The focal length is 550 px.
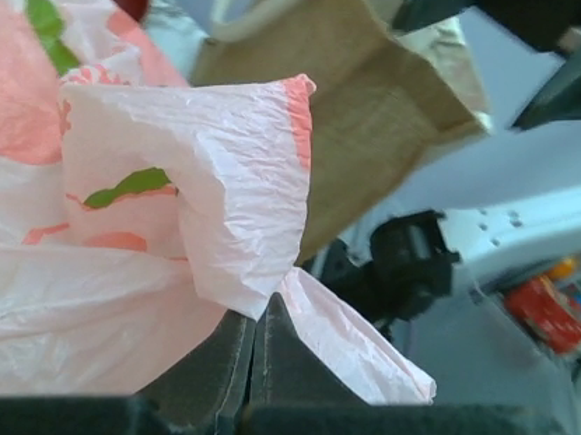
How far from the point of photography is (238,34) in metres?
0.431

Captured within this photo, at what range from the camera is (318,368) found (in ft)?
0.294

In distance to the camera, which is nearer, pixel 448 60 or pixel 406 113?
pixel 406 113

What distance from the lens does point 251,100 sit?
143 millimetres

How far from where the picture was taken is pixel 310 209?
18.14 inches

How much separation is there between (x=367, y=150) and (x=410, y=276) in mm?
140

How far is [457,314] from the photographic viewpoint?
80.2 cm

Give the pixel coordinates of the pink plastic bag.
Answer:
[42,241]

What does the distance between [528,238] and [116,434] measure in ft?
1.661

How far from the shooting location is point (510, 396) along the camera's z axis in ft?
2.569

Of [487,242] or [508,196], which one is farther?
[508,196]

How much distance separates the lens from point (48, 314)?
0.529 ft

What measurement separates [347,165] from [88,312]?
11.88 inches

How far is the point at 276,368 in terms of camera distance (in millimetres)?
89

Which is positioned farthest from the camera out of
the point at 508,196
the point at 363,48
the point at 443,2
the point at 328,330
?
the point at 508,196

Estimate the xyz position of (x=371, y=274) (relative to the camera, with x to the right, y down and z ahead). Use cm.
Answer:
(8.1, 5.7, 54.7)

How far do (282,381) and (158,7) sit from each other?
0.673 m

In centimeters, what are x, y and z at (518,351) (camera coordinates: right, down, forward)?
(37.1, 21.9, 88.6)
